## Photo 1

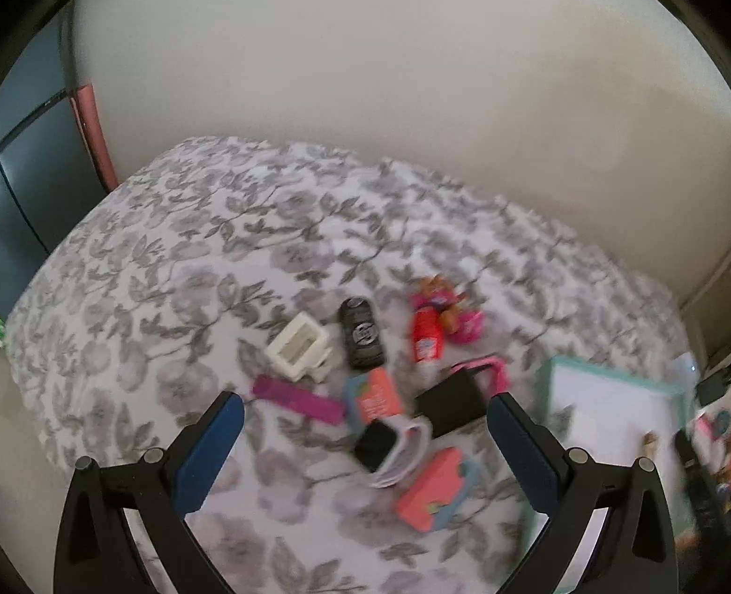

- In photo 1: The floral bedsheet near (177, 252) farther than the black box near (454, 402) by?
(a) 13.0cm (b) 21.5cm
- a
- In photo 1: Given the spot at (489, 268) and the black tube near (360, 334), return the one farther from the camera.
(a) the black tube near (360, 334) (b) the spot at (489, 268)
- b
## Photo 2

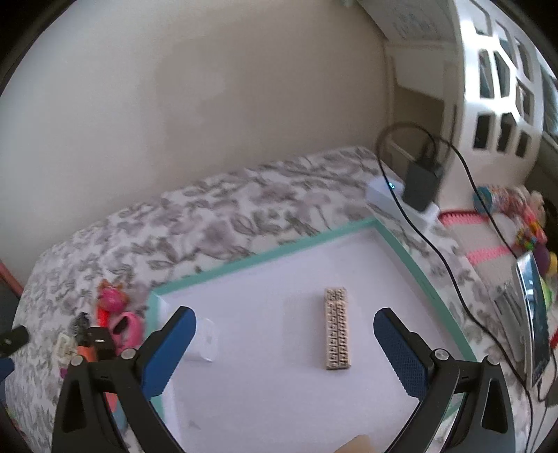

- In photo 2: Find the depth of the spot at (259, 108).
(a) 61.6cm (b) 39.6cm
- b
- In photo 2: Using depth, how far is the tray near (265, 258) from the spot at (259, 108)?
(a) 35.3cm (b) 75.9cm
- a
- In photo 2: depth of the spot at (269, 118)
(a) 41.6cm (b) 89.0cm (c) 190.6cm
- a
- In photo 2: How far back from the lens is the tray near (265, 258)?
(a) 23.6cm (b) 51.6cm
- a
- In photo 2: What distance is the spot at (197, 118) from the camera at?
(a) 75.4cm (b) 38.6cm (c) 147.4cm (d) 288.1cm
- b
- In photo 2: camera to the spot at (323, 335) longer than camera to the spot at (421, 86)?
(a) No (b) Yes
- a
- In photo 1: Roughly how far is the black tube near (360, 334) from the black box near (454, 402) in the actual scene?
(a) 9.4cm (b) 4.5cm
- a
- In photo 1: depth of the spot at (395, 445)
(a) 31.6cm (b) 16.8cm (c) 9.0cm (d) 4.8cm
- b
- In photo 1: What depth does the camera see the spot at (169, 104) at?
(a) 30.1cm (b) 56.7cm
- b
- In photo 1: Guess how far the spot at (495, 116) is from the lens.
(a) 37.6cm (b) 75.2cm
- a
